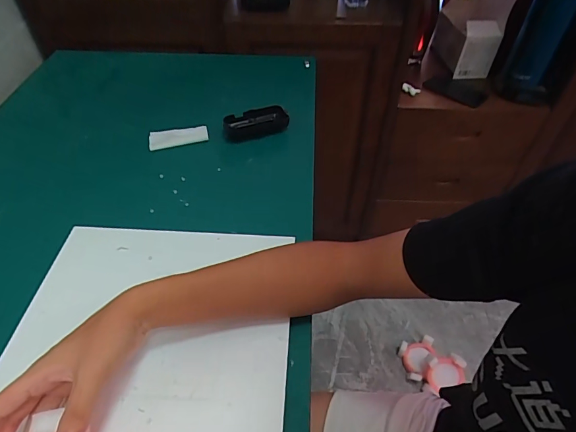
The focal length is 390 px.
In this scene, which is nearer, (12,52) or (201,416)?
(201,416)

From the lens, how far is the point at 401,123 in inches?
40.66

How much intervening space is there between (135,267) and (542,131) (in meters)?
1.062

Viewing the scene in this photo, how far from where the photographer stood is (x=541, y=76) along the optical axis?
37.64 inches

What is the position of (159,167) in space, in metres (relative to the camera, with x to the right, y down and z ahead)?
(-0.207, -0.078, 0.628)

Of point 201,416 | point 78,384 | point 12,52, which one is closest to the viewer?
point 78,384

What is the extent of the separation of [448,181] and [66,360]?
3.597 ft

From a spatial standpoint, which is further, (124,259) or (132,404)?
(124,259)

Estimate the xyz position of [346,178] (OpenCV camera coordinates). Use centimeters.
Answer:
(17.9, -11.5, 119.6)

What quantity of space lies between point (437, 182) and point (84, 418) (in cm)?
109.7

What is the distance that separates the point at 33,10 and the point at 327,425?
1151 millimetres

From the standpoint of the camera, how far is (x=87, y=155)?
24.43 inches

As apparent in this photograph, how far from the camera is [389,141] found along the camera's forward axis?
3.640ft

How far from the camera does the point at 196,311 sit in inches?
15.40

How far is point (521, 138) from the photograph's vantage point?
1.048 m

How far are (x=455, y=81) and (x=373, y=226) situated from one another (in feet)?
1.670

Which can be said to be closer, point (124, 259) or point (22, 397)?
point (22, 397)

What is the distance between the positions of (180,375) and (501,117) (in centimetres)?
98.9

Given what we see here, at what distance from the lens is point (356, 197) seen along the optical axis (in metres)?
1.254

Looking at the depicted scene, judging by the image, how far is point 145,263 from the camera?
0.494m

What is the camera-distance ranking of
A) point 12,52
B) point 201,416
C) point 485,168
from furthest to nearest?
point 485,168 → point 12,52 → point 201,416

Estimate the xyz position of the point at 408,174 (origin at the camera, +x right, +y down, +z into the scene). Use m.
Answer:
(0.367, -0.125, 1.179)

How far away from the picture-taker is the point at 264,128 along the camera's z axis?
70.3 cm
